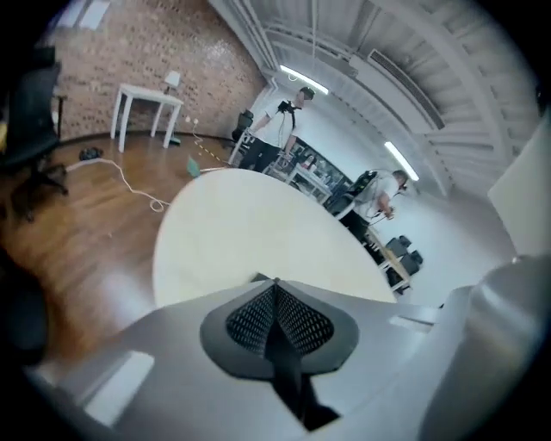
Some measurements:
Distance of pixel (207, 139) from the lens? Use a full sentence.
From the viewpoint of this photo, pixel (207, 139) is 270.7 cm away.
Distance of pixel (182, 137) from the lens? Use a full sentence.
From the viewpoint of this photo, pixel (182, 137) is 212.0 cm away.
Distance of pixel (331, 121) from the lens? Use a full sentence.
From the viewpoint of this photo, pixel (331, 121) is 322.6 cm away.
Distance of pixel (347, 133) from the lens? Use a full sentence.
From the viewpoint of this photo, pixel (347, 133) is 328.1 cm away.
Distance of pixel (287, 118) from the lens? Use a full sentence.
From the viewpoint of this photo, pixel (287, 118) is 133.5 cm away.
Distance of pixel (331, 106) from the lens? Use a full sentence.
From the viewpoint of this photo, pixel (331, 106) is 274.5 cm away.
